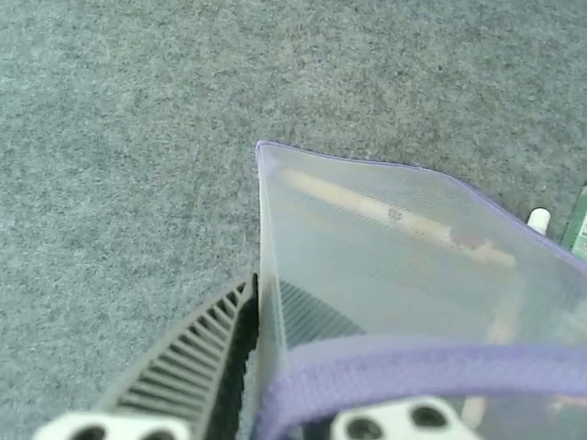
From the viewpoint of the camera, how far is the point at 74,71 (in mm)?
236

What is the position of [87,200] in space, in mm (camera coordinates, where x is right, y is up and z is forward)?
(-109, 9, 230)

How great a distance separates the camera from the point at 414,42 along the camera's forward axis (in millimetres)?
253

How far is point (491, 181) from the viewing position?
0.252m

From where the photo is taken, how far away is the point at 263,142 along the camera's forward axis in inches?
9.51

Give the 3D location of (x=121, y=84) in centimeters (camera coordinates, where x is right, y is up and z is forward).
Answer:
(-9.3, 7.4, 23.7)

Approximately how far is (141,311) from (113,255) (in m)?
0.034

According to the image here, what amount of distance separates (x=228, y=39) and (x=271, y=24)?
2.7cm

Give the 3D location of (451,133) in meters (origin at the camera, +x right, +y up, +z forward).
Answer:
(0.099, 0.050, 0.252)

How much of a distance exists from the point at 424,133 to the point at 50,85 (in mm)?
215

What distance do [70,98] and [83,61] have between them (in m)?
0.022

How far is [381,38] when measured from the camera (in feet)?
0.826

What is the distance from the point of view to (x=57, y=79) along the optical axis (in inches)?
9.22

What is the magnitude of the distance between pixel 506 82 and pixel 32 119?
0.278m

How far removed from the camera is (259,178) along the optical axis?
0.779ft

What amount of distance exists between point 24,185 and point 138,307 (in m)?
0.091

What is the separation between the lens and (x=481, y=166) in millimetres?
252

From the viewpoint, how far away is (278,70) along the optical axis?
0.805ft
